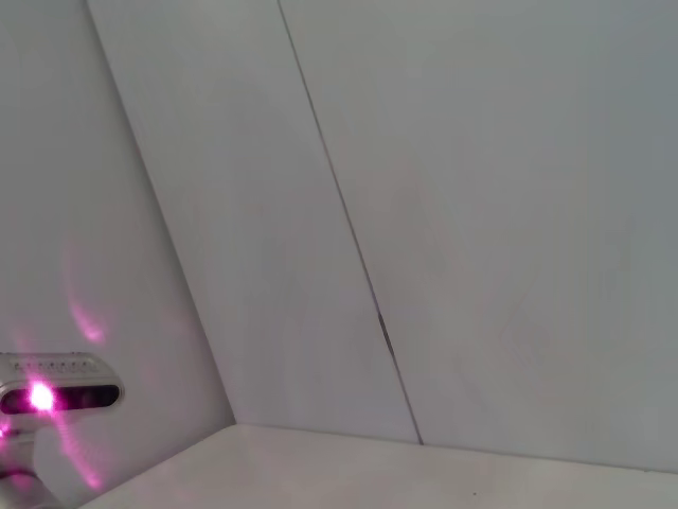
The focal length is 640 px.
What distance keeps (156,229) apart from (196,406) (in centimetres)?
27.5

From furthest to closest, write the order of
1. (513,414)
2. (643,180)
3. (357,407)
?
(357,407) > (513,414) > (643,180)

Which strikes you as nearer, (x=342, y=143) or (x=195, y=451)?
(x=342, y=143)

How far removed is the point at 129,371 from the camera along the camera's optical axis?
926mm

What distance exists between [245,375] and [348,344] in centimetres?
24.9

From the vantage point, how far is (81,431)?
883 mm

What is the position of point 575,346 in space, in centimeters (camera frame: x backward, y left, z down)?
(-53.4, -19.0, 7.5)

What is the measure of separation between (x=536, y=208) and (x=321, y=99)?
246 millimetres

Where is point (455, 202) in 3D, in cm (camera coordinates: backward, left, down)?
(-56.8, -9.6, -4.8)

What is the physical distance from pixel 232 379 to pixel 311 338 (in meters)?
0.226

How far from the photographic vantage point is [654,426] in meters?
0.511

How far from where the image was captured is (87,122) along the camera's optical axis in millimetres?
904

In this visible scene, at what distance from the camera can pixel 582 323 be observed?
20.60 inches

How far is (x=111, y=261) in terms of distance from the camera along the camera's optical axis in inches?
36.06

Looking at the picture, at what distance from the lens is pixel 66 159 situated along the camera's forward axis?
2.904ft

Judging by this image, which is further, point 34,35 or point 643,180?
point 34,35

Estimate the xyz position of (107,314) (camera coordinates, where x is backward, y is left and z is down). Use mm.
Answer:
(-910, 336, 82)

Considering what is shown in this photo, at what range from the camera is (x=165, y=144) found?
87.2cm

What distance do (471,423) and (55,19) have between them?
2.476 feet

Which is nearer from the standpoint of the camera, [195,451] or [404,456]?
[404,456]

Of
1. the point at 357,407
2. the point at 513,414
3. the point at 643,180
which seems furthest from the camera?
the point at 357,407

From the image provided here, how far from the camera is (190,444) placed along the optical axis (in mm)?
974

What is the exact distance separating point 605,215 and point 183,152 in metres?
0.558
